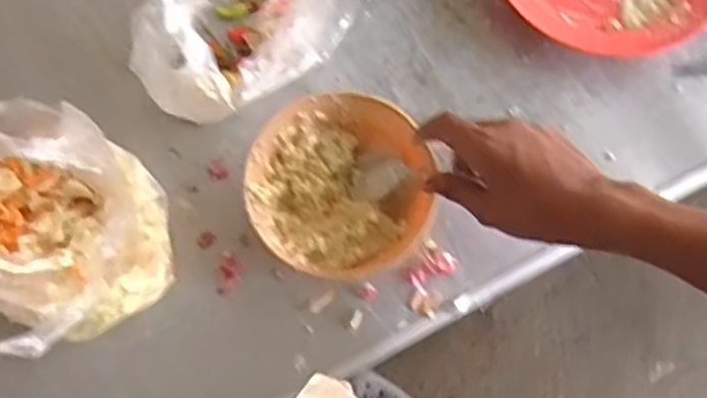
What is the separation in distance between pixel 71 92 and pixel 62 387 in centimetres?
24.2

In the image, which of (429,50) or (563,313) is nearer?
(429,50)

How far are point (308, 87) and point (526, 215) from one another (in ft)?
0.755

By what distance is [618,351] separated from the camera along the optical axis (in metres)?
1.321

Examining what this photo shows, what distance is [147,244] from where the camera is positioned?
1.878 ft

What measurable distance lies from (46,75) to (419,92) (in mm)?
317

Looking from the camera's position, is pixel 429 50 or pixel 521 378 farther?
pixel 521 378

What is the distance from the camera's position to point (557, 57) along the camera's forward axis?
2.169 ft

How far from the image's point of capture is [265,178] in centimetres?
60.2

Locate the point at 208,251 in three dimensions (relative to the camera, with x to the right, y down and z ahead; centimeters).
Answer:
(-11.8, 4.3, 62.3)

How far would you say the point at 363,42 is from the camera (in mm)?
659

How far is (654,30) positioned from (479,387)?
2.629ft

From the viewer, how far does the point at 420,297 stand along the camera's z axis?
1.998ft

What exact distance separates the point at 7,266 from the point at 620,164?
48.0 cm

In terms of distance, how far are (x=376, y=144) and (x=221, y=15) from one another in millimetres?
182

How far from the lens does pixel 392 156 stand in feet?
1.993

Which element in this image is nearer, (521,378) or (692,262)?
(692,262)

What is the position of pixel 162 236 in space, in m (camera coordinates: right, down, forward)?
(-0.145, 0.028, 0.581)

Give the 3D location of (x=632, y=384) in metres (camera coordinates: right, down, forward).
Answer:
(0.480, 0.319, 1.308)

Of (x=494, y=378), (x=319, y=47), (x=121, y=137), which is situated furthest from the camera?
(x=494, y=378)

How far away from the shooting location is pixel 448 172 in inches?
22.51

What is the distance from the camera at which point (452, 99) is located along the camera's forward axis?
2.137ft

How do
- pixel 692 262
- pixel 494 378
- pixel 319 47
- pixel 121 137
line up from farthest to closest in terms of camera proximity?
pixel 494 378
pixel 121 137
pixel 319 47
pixel 692 262
